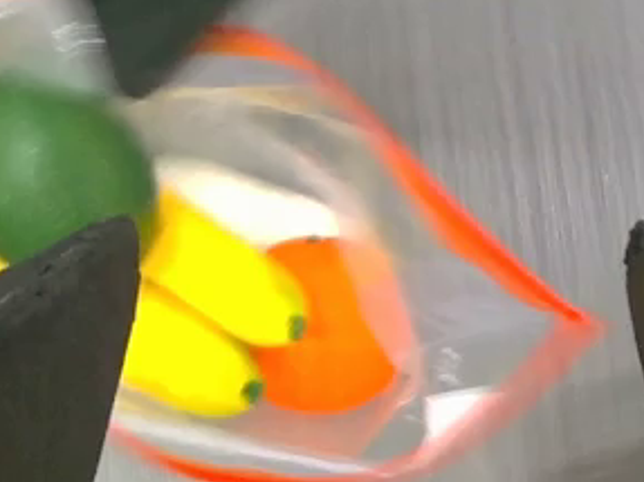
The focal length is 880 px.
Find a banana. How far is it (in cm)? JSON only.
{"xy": [200, 263], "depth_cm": 32.9}
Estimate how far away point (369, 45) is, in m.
0.496
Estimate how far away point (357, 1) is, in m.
0.499
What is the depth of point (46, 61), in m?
0.239
